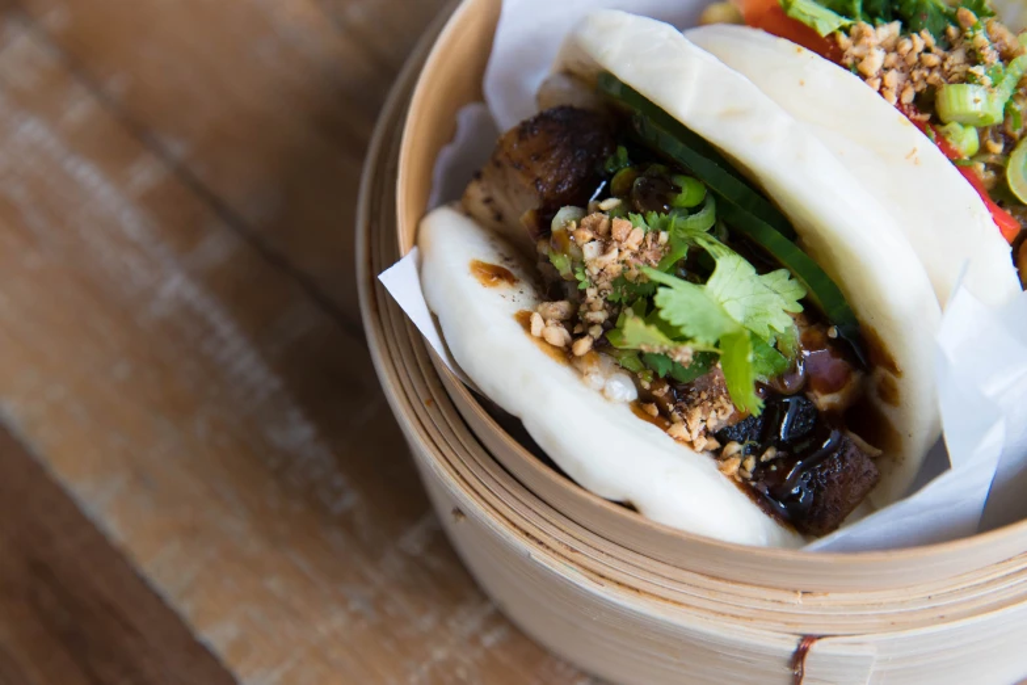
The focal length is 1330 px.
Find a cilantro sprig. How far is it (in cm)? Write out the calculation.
Location: (718, 320)
Opposite edges: (621, 318), (794, 326)
Span in pixels = √((794 - 621)² + (326 - 318)²) = 173 px
True span ≈ 3.3 cm
Depth = focal length · true span / span in pixels = 1330 · 3.3 / 173 = 25.4 cm
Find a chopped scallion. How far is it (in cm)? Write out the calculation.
Location: (968, 105)
Opposite edges: (935, 99), (1004, 110)
Span in pixels = √((1004 - 935)² + (110 - 99)²) = 70 px
True span ≈ 1.4 cm
Depth = focal length · true span / span in pixels = 1330 · 1.4 / 70 = 26.6 cm
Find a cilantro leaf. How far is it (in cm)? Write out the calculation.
Location: (754, 295)
Opposite edges: (714, 270), (791, 318)
Span in pixels = √((791 - 714)² + (318 - 270)²) = 91 px
True span ≈ 1.8 cm
Depth = focal length · true span / span in pixels = 1330 · 1.8 / 91 = 26.3 cm
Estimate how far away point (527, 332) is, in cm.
26.9
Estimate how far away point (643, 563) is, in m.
0.26
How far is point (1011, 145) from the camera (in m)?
0.29
